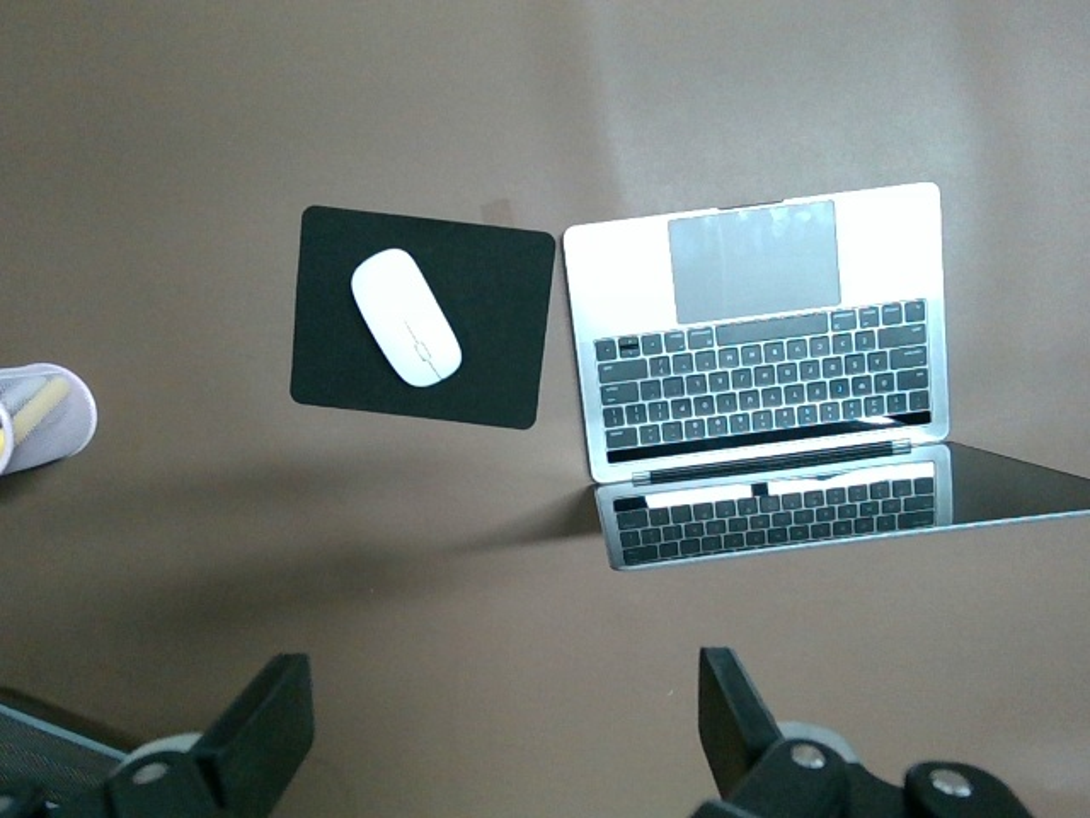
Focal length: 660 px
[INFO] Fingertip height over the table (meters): 0.39
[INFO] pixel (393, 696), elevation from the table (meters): 0.00
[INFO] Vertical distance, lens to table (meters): 0.55
